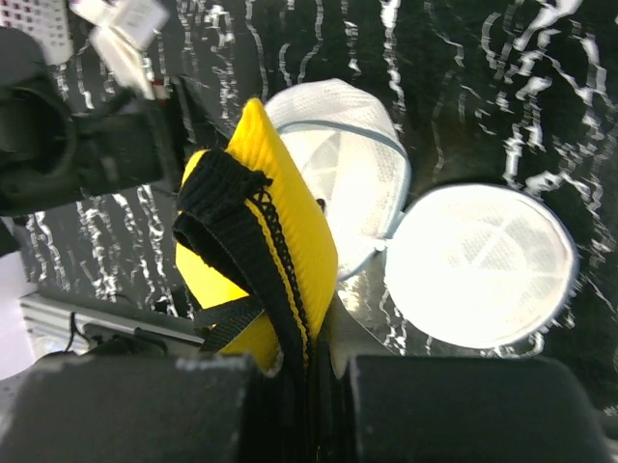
Depth estimate for the bra at pixel [280, 241], please.
~0.090 metres
Report the point-to-point distance between the bra at pixel [280, 241] and point [146, 339].
~0.597 metres
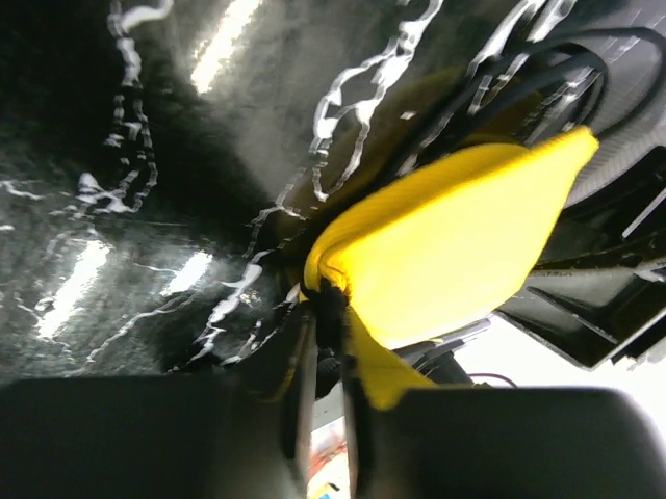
Depth estimate for the marbled black tabletop at pixel [105, 208], please.
~0.079 metres
Report the point-to-point distance between the yellow bra at pixel [447, 251] and the glossy marbled table at pixel [126, 208].
~0.100 metres
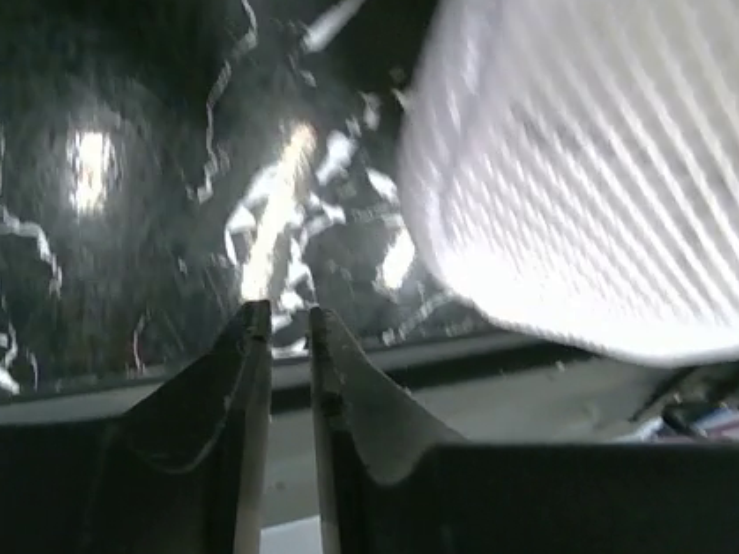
Depth estimate for the table at pixel [0, 66], please.
~0.112 metres
Report the point-to-point distance between point [399, 126] and the table at pixel [0, 66].
~0.089 metres
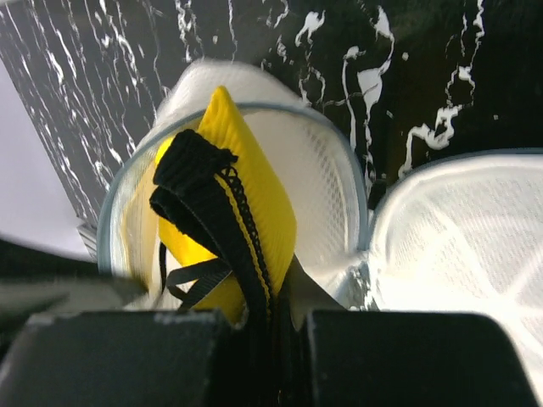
Depth estimate for the folded bra at pixel [245, 170], please.
~0.098 metres
Report the point-to-point distance between the folded bra at pixel [245, 170] and point [267, 313].
~0.041 metres
